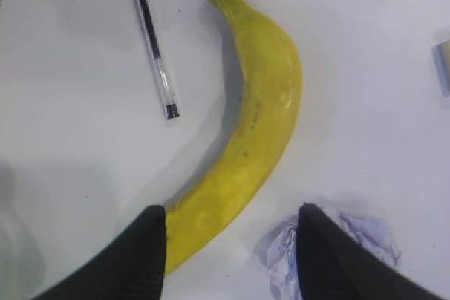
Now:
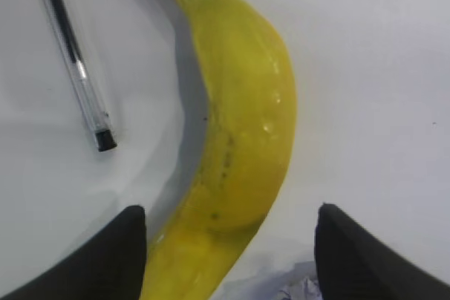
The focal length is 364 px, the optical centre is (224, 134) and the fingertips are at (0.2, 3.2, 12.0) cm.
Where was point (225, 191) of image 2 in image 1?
[253, 138]
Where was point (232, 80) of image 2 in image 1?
[260, 68]
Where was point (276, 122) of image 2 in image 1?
[288, 95]
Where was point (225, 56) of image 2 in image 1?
[256, 52]
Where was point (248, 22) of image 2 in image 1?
[272, 31]
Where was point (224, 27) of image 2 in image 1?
[257, 34]
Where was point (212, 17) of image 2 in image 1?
[249, 28]
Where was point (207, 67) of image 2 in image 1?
[244, 60]
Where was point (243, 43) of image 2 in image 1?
[269, 44]
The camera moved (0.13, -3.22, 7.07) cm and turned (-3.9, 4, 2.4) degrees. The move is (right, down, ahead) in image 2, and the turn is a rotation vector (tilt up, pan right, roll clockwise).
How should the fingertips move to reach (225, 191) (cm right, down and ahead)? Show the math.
Same point in image 1: (253, 138)
Lens distortion: small
Corrected for the turn = (253, 138) rotated by (3.9, -4, -2.4) degrees = (227, 113)
Parallax in y = 113 − 191 = -78 px
Pixels from centre = 113 − 134 = -21 px
Depth = (focal length × move down − pixels from centre × move ahead) / parallax = (364 × (-3.22) − (-21) × 7.07) / (-78) = (-1172.08 − (-148.47)) / (-78) = -1023.61 / (-78) = 13.1 cm
Right of the camera = (x − centre x) × depth / focal length = (225 − 224) × 13.1 / 364 = 0.0 cm
Down from the camera = (y − centre y) × depth / focal length = (191 − 134) × 13.1 / 364 = 2.1 cm
Offset = (right, down, depth) − fingertips = (0.0, 2.1, 13.1) − (0.2, 3.2, 12.0) = (-0.2, -1.1, 1.1) cm
Would closing now pinch that exact spot? maybe
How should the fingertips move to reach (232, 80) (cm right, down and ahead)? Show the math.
Same point in image 1: (260, 68)
Lens distortion: small
Corrected for the turn = (260, 68) rotated by (3.9, -4, -2.4) degrees = (231, 41)
Parallax in y = 41 − 80 = -39 px
Pixels from centre = 41 − 134 = -93 px
Depth = (focal length × move down − pixels from centre × move ahead) / parallax = (364 × (-3.22) − (-93) × 7.07) / (-39) = (-1172.08 − (-657.51)) / (-39) = -514.57 / (-39) = 13.2 cm
Right of the camera = (x − centre x) × depth / focal length = (232 − 224) × 13.2 / 364 = 0.3 cm
Down from the camera = (y − centre y) × depth / focal length = (80 − 134) × 13.2 / 364 = -2.0 cm
Offset = (right, down, depth) − fingertips = (0.3, -2.0, 13.2) − (0.2, 3.2, 12.0) = (0.1, -5.2, 1.2) cm
Would closing now pinch that exact spot? no
